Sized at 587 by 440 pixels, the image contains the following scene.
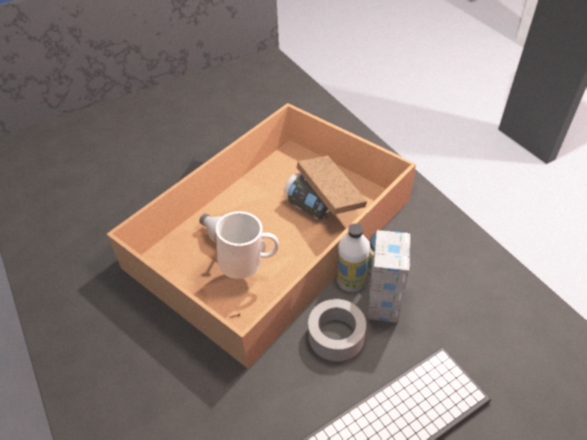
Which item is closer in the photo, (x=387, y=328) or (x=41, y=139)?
(x=387, y=328)

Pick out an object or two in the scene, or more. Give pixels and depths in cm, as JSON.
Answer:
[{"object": "box", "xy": [331, 185], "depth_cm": 126.7}, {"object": "bottle", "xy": [353, 258], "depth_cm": 110.3}]

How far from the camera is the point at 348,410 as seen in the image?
992 mm

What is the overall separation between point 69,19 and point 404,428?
134.2 cm

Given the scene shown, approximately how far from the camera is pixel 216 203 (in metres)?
1.381

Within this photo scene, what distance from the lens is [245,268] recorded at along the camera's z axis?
111.5 cm

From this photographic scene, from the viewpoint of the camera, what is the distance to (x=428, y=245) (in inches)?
50.02

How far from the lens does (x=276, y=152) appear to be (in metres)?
1.509

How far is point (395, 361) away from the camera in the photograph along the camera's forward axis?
1071mm

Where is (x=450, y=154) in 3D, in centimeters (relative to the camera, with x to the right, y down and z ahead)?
(69.8, -29.1, 240.6)

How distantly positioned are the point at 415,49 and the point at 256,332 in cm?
242.4

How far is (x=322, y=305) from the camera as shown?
110.7 cm

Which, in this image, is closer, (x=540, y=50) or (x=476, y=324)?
(x=476, y=324)

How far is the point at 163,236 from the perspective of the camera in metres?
1.304

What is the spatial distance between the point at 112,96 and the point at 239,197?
0.630 meters

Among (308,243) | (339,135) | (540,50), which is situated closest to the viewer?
(308,243)

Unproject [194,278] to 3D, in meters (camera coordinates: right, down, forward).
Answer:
(-0.222, 0.131, 1.220)

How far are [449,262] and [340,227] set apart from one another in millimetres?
266
